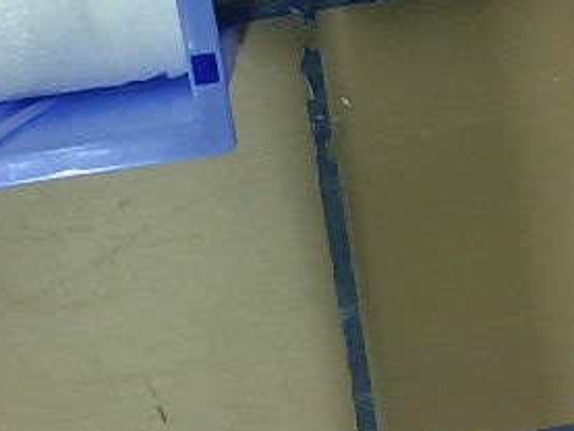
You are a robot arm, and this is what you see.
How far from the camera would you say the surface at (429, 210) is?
I'd estimate 47.9 centimetres.
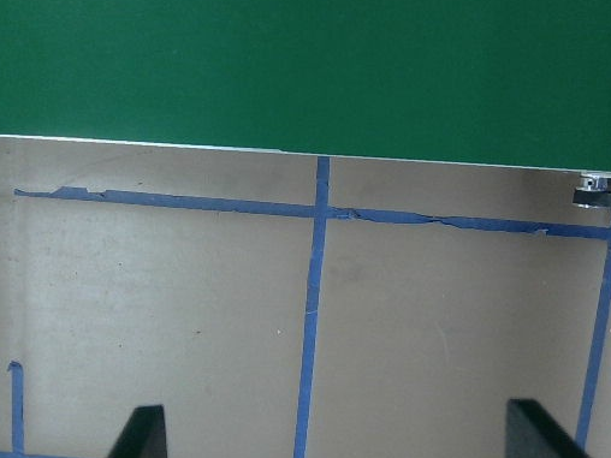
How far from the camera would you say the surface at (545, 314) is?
I'd estimate 47.1 centimetres.
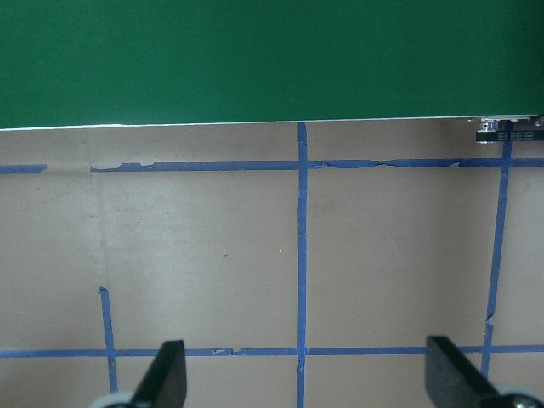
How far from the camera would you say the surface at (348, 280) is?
I'd estimate 49.3 centimetres.
